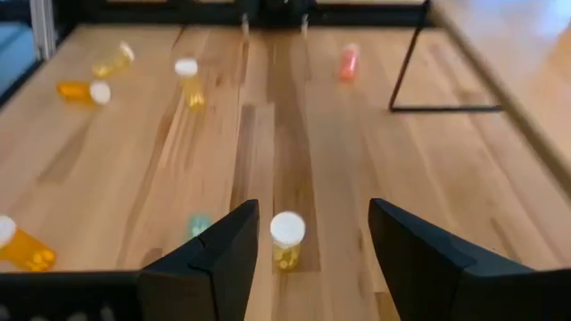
With the picture turned half a revolution, where would the orange bottle seen at column 350, row 54 lie relative to the gripper, left or right? Return JSON. Answer: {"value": "left"}
Quick one, camera's view: which side of the orange bottle seen at column 350, row 54 is closer to the gripper, left or right? Return JSON. Answer: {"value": "left"}
